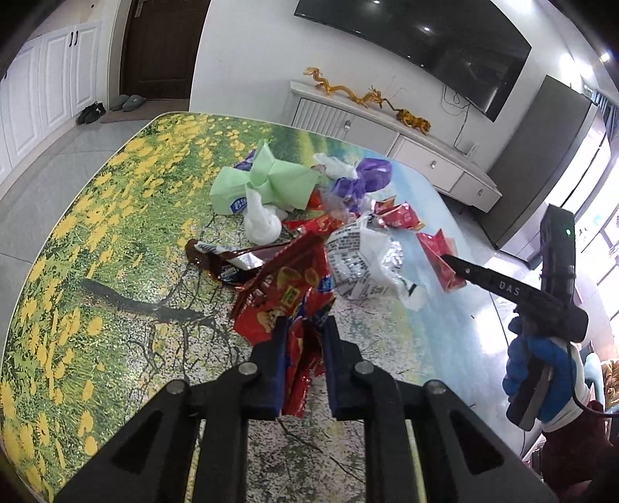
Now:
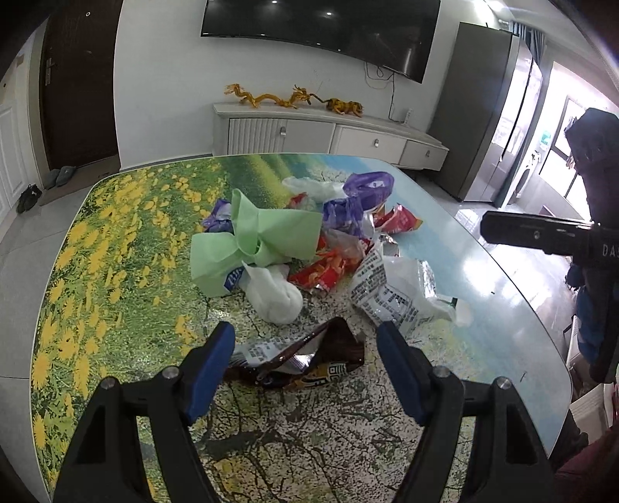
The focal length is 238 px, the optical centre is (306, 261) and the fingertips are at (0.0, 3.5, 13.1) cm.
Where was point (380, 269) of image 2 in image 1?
[355, 235]
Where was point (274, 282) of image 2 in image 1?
[262, 207]
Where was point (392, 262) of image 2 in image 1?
[369, 234]
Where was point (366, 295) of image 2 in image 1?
[335, 249]
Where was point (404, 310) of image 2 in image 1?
[361, 273]
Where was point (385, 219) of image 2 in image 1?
[388, 210]
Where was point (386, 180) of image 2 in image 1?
[388, 167]
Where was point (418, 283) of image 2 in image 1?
[380, 253]
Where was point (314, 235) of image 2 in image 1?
[308, 188]
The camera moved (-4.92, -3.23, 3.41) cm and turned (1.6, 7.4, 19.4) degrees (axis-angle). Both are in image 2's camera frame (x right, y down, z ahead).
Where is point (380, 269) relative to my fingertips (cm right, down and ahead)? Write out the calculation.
Match in image 1: (355, 235)
Lens distortion: small
Corrected for the turn = (355, 235) rotated by (-1.6, -7.4, -19.4) degrees = (314, 233)
Shift in x = 314 - 380 = -66 px
Pixels from centre = 314 - 306 = 8 px
Depth = (focal length * move right - pixels from centre * move ahead) / shift = (238 * (-4.92) - 8 * 3.41) / (-66) = (-1170.96 - 27.28) / (-66) = -1198.24 / (-66) = 18.2 cm
Right of the camera ≈ 5.8 cm
Down from the camera ≈ 0.7 cm
From the fingertips = (right, down, depth) - fingertips = (5.8, 0.7, 18.2) - (0.0, 3.5, 13.1) = (5.8, -2.8, 5.1) cm
Between the fingers? no
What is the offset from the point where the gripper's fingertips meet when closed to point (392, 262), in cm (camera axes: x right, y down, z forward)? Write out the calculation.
Match in image 1: (369, 234)
Lens distortion: small
Corrected for the turn = (369, 234) rotated by (-1.6, -7.4, -19.4) degrees = (326, 227)
Shift in x = 326 - 392 = -66 px
Pixels from centre = 326 - 306 = 20 px
Depth = (focal length * move right - pixels from centre * move ahead) / shift = (238 * (-4.92) - 20 * 3.41) / (-66) = (-1170.96 - 68.2) / (-66) = -1239.16 / (-66) = 18.8 cm
Right of the camera ≈ 7.2 cm
Down from the camera ≈ 0.1 cm
From the fingertips = (right, down, depth) - fingertips = (7.2, 0.1, 18.8) - (0.0, 3.5, 13.1) = (7.2, -3.4, 5.7) cm
Between the fingers? no
